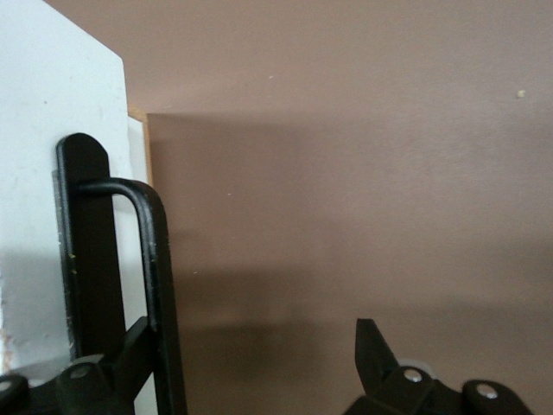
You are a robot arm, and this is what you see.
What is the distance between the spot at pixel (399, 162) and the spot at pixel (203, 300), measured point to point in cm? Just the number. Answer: 20.5
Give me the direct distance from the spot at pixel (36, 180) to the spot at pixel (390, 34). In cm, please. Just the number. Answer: 26.7
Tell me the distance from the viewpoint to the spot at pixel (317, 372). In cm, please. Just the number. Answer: 28.0
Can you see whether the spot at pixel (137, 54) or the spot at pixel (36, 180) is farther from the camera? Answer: spot at pixel (137, 54)
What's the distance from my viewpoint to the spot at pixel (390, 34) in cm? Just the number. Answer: 27.0
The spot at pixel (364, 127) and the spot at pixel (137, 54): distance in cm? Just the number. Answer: 21.9
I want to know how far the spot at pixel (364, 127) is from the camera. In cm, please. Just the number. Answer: 27.4
